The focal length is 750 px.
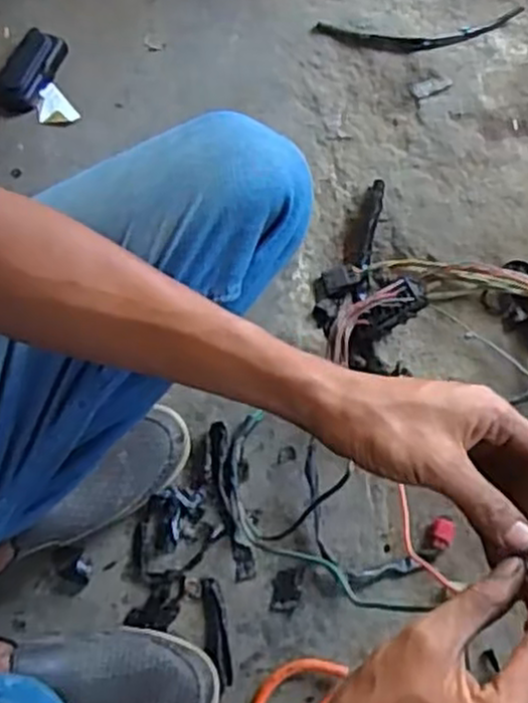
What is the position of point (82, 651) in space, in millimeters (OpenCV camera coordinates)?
(-143, 238, 677)

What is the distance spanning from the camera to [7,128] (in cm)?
87.7

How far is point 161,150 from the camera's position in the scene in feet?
1.623

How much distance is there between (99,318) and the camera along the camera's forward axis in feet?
1.457

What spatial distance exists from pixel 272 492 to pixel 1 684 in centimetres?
26.9

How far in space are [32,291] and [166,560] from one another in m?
0.383

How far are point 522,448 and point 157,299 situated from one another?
225 mm

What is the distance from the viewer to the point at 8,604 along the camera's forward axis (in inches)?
29.45

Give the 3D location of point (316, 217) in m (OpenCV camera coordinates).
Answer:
(0.062, -0.157, 0.842)

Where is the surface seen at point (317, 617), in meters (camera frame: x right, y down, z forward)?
(0.053, 0.236, 0.730)

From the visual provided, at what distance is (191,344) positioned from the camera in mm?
439

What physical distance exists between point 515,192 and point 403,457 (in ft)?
1.835

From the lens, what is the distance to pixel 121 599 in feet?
2.439

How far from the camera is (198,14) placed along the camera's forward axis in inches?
35.46

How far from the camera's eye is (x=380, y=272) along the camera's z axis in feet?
2.719

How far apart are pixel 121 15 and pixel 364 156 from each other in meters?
0.353

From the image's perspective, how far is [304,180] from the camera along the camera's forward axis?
50.7cm
